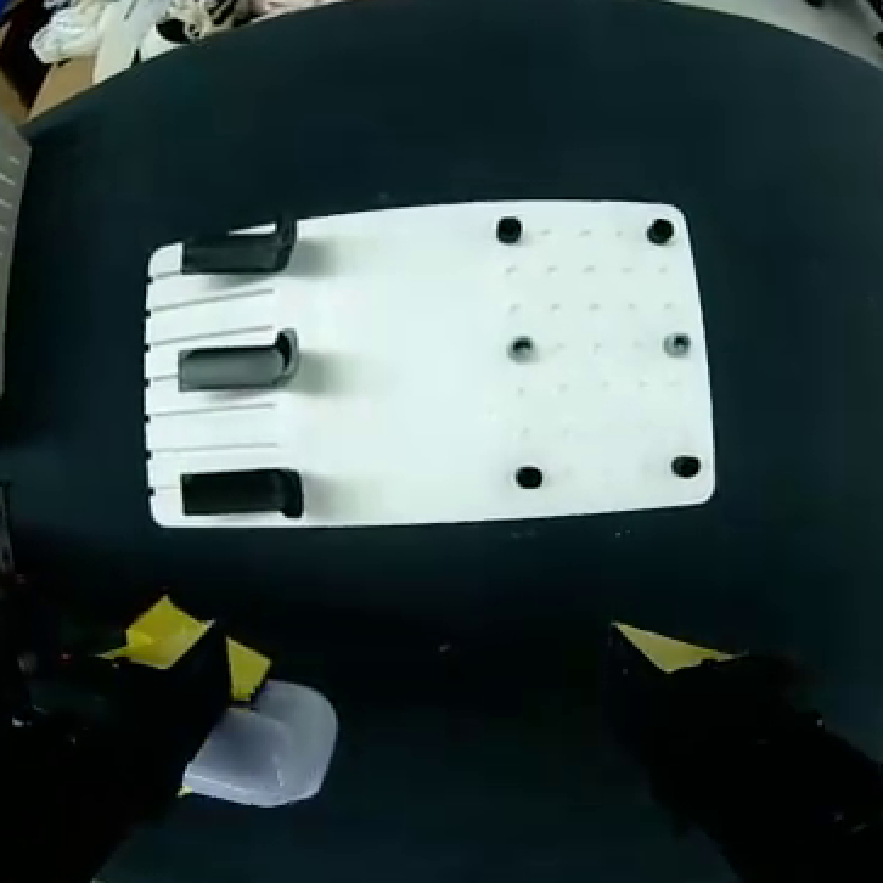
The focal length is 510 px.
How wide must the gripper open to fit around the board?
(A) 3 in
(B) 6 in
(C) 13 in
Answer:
(B) 6 in
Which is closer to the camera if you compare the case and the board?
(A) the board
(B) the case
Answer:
(B) the case
